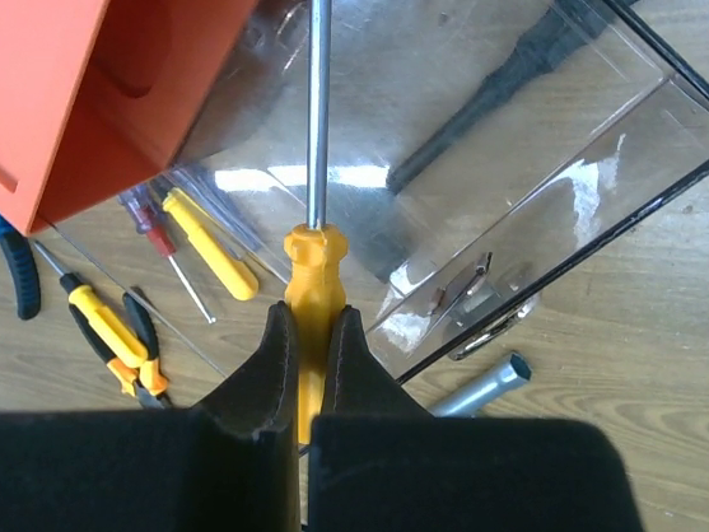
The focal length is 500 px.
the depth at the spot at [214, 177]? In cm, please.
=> Approximately 30.9 cm.
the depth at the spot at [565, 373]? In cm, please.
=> Approximately 27.7 cm.
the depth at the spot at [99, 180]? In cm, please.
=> Approximately 19.6 cm.
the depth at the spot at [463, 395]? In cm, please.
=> Approximately 29.7 cm.
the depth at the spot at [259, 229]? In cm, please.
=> Approximately 31.5 cm.
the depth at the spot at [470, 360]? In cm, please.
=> Approximately 29.7 cm.
